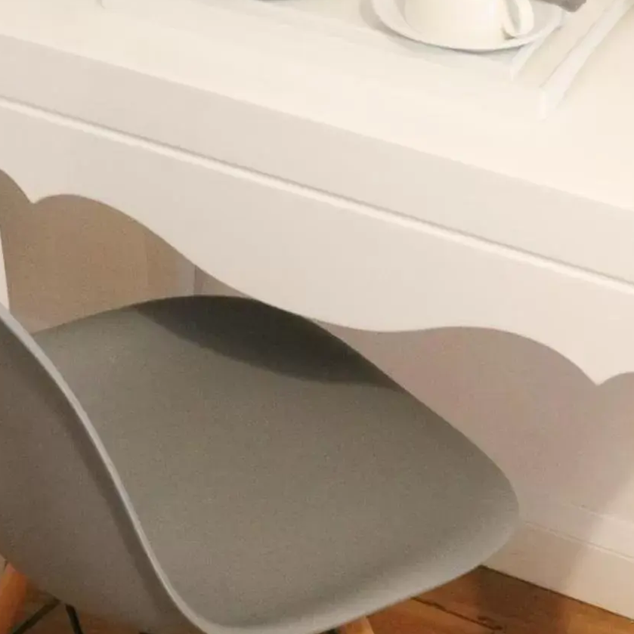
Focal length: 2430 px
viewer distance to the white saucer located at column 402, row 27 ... 189 cm
